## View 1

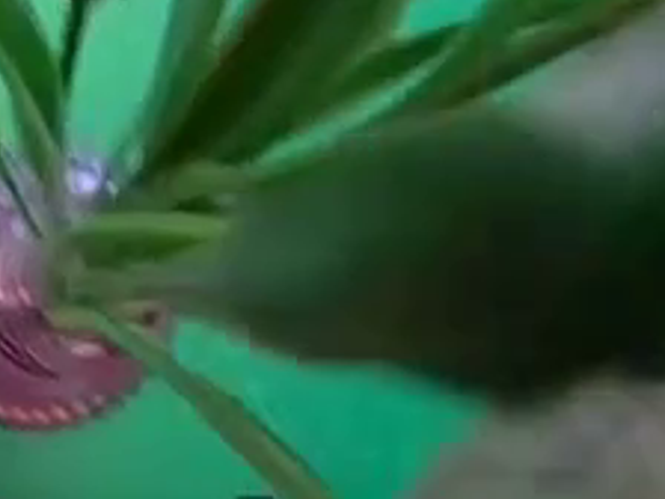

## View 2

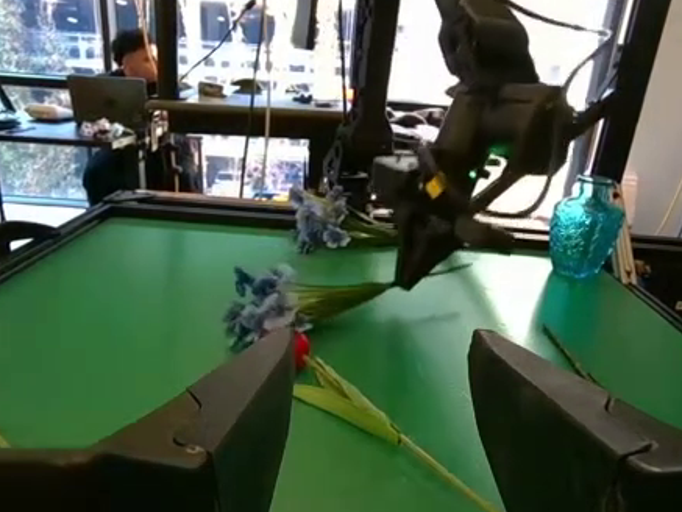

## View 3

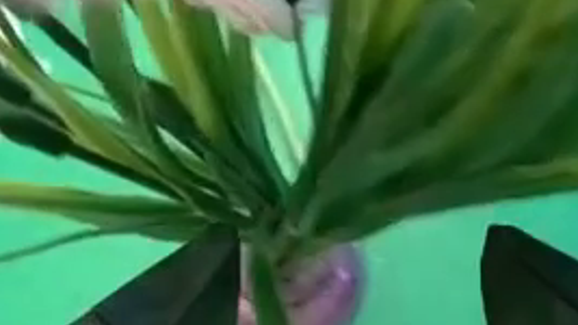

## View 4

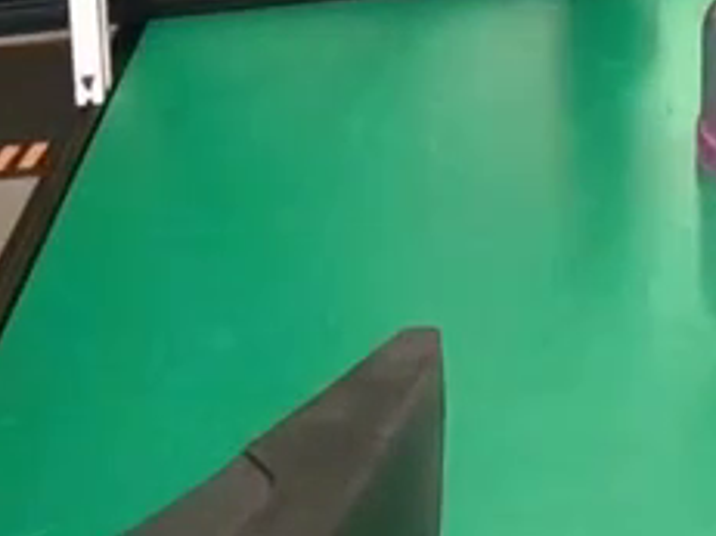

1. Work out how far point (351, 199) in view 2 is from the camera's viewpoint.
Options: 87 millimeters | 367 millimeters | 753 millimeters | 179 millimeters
753 millimeters
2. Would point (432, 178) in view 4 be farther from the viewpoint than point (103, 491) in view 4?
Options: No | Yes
Yes
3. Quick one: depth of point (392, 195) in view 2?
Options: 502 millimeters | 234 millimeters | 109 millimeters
502 millimeters
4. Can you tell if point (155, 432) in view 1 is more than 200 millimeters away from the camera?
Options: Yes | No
Yes
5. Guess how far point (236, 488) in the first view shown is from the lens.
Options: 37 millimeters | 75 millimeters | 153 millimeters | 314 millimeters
314 millimeters
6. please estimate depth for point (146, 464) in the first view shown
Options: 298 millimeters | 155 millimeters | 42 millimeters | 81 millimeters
298 millimeters
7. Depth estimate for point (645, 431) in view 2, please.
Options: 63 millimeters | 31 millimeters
63 millimeters
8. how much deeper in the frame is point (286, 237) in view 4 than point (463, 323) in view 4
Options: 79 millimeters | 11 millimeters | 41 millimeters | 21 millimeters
79 millimeters
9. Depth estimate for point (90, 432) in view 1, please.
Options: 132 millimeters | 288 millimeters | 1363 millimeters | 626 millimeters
288 millimeters
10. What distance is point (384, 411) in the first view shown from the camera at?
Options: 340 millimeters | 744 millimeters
340 millimeters
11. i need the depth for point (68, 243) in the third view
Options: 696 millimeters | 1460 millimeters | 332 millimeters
332 millimeters
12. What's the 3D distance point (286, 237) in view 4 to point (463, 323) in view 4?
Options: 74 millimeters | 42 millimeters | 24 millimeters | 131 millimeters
131 millimeters
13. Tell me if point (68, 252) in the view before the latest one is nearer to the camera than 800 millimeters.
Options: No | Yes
Yes
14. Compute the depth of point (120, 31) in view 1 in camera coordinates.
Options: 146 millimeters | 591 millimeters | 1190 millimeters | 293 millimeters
293 millimeters
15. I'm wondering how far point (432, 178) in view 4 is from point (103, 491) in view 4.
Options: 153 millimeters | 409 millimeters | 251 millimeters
251 millimeters
